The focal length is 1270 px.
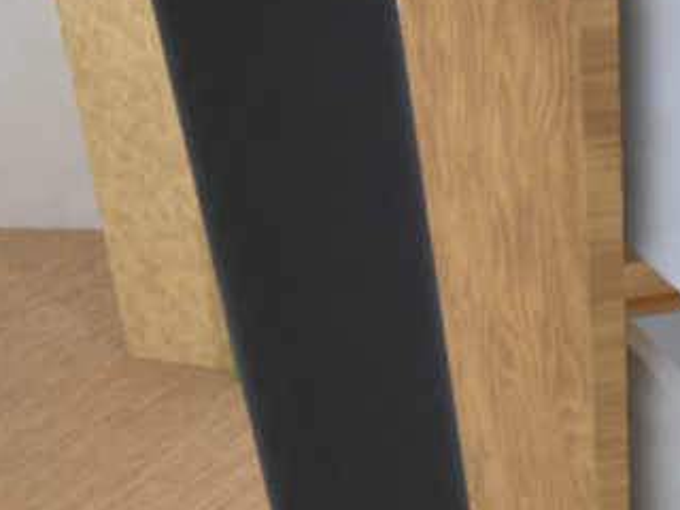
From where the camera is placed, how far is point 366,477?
253 millimetres

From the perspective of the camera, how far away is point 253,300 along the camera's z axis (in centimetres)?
24.5

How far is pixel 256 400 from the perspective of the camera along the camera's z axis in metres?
0.26

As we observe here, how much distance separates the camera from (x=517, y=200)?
44.3 centimetres

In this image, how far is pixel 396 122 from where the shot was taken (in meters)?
0.24

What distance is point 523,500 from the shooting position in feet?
1.65
